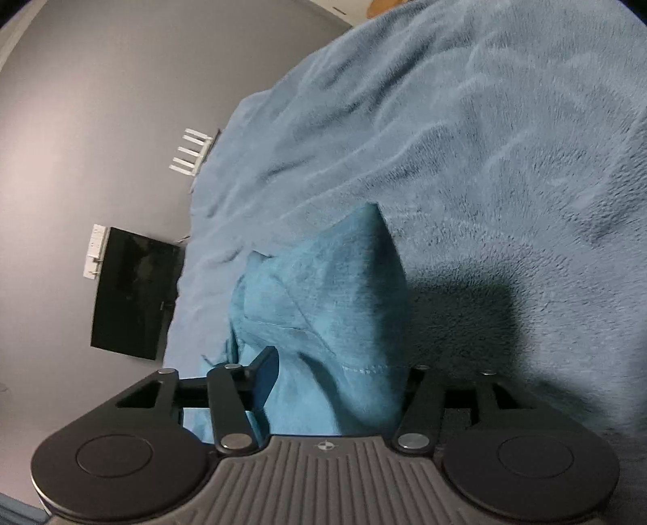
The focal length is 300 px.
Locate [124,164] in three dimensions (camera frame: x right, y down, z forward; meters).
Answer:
(-1.291, -0.747, 1.500)

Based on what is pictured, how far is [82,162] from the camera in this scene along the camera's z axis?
134.7cm

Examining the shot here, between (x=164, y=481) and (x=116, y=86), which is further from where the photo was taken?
(x=116, y=86)

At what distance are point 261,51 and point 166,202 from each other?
4.224ft

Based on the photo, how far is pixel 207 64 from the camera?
1531mm

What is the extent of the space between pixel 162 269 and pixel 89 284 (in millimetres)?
607

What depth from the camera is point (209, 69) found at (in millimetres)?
1551

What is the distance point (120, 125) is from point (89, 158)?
0.297 m

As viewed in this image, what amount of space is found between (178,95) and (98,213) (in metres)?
0.938

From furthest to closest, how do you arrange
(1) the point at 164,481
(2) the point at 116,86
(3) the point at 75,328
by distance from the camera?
(3) the point at 75,328 > (2) the point at 116,86 > (1) the point at 164,481

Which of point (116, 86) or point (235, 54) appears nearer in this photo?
point (116, 86)

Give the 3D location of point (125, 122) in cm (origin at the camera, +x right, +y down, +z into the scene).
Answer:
(-128.9, -102.3, 141.6)

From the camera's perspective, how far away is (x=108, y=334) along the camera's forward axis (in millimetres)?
1556

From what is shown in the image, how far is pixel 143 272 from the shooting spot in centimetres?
160.9

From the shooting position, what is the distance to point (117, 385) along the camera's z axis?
1.809 metres

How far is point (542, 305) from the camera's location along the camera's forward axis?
0.465 feet

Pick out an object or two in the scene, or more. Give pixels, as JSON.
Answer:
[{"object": "paler grey-blue fleecy blanket", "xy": [506, 140]}]

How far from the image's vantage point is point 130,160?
4.968 ft
